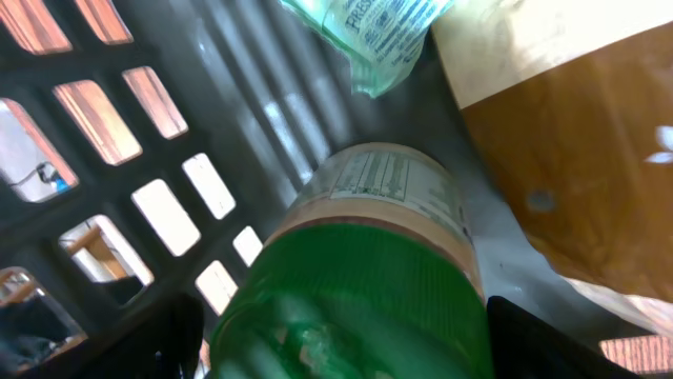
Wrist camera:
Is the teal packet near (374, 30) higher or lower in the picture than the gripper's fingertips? higher
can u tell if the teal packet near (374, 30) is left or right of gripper right
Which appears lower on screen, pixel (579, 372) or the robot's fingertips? pixel (579, 372)
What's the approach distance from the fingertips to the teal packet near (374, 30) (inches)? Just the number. 1.1
